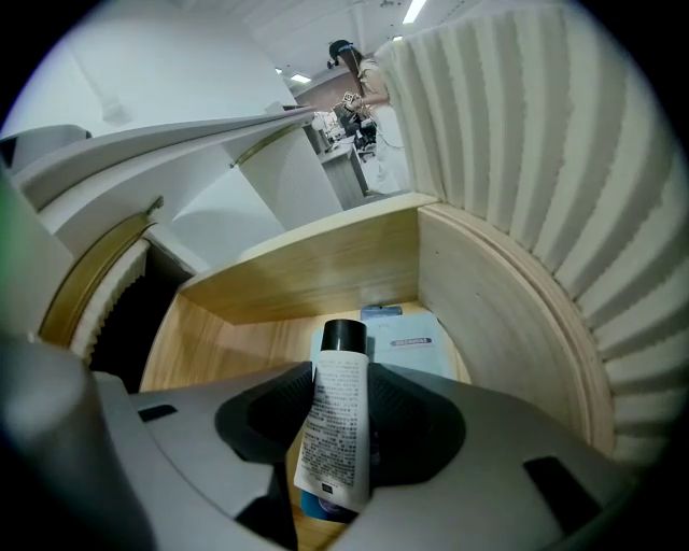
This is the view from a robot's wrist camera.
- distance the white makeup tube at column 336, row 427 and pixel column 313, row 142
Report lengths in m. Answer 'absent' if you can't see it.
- 2.026 meters
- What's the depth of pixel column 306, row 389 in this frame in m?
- 0.085 meters
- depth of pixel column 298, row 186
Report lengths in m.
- 0.608 meters
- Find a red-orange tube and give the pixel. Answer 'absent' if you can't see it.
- absent
